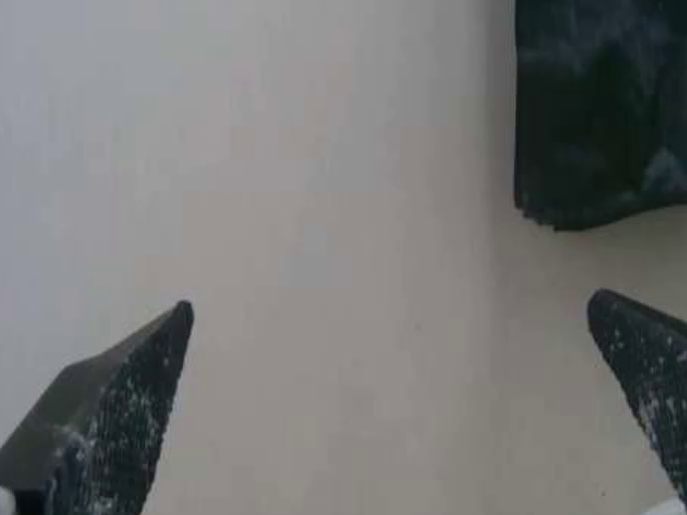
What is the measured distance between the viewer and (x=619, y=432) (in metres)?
0.520

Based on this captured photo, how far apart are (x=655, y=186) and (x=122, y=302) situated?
1.765 feet

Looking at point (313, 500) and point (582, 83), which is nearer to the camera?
point (582, 83)

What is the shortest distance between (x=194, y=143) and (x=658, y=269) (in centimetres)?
47.7

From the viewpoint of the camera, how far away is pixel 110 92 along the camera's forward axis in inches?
19.53

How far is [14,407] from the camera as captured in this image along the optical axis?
0.589m

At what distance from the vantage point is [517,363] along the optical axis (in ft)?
1.696

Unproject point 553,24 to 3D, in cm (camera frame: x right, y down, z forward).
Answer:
(17.2, -14.2, 39.9)

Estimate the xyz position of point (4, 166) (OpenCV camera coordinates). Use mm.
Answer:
(-362, -73, 526)

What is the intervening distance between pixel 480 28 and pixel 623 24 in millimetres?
116

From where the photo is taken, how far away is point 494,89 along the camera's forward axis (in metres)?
0.461

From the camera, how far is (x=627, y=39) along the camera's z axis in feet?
1.311

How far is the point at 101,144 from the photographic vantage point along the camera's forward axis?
510 millimetres

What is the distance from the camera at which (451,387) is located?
52.8 centimetres

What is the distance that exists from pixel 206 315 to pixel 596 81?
1.363 feet

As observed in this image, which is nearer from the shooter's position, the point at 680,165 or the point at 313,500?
the point at 680,165

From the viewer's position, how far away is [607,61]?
1.326ft

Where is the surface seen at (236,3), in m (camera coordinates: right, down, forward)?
(-0.100, -0.179, 0.464)

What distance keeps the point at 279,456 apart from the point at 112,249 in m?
0.253

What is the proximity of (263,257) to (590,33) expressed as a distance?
0.339 meters
